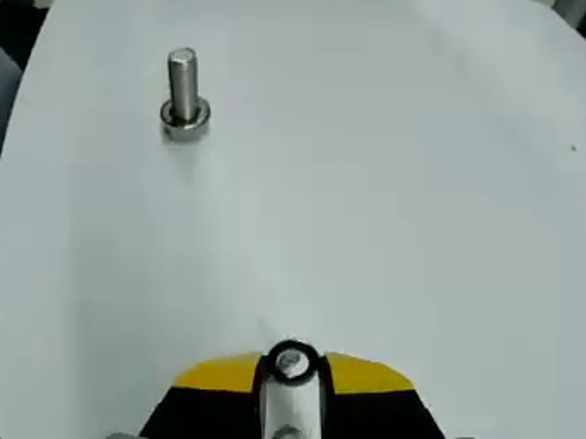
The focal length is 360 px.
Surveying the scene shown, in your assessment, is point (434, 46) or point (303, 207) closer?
point (303, 207)

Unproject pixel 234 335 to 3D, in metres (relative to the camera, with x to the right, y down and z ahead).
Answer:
(-0.033, 0.067, 0.198)

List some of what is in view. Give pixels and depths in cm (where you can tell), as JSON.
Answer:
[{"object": "small black washer", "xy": [277, 354]}, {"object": "white round table", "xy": [426, 130], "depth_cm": 31.8}]

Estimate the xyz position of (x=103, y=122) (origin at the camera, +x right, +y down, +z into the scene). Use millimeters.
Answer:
(-155, -78, 258)

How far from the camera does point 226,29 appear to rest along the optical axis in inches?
13.82

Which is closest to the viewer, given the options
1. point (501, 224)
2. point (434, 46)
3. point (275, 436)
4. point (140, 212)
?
point (275, 436)

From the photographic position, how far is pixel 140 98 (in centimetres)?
27.8

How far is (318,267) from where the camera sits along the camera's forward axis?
229mm

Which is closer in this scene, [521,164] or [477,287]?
[477,287]

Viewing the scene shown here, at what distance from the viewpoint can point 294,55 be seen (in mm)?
343

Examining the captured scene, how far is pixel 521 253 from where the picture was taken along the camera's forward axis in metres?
0.27

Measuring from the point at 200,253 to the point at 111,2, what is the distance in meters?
0.37

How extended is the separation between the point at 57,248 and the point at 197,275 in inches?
3.85

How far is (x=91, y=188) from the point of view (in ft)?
0.74

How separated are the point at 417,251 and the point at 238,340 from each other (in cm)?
13.9

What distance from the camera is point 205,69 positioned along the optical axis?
0.31 metres

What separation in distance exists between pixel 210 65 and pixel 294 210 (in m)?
0.17

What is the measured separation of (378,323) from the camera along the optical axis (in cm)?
21.7
